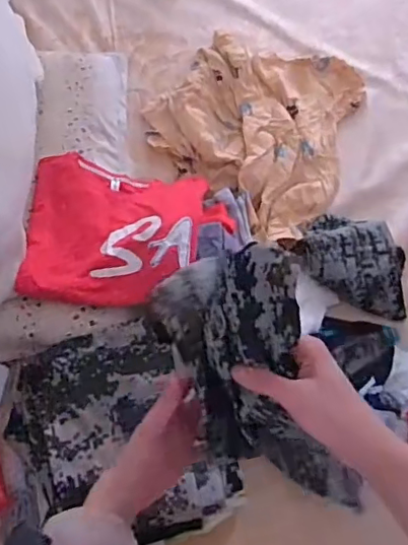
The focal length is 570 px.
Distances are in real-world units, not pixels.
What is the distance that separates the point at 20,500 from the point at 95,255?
0.393 meters

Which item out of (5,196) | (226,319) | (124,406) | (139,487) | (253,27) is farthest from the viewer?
(253,27)

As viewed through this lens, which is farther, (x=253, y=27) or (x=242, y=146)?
(x=253, y=27)

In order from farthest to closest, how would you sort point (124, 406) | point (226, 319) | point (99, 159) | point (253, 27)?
point (253, 27)
point (99, 159)
point (124, 406)
point (226, 319)

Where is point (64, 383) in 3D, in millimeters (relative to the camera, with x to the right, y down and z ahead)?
(-217, 171, 898)

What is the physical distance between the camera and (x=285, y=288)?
453mm

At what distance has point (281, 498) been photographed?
0.901m

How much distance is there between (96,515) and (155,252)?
49.0 cm

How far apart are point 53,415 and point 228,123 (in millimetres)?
658

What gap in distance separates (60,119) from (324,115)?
1.824ft

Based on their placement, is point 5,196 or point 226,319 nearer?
point 226,319

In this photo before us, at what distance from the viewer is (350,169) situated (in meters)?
1.202

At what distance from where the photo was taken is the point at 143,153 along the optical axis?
3.772ft

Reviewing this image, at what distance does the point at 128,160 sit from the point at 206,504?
64.9cm

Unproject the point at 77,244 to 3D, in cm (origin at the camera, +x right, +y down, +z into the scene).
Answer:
(-21.3, -4.8, 95.5)

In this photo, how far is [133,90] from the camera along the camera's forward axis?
120.4cm

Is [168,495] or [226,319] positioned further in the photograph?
[168,495]

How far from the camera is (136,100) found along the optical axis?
3.916ft

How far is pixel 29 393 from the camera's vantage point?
0.892m

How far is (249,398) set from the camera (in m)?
0.508

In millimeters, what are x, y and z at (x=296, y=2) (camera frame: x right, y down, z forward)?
(224, -646, 1337)

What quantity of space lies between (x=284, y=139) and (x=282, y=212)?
0.161 metres

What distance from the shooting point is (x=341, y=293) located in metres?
1.028
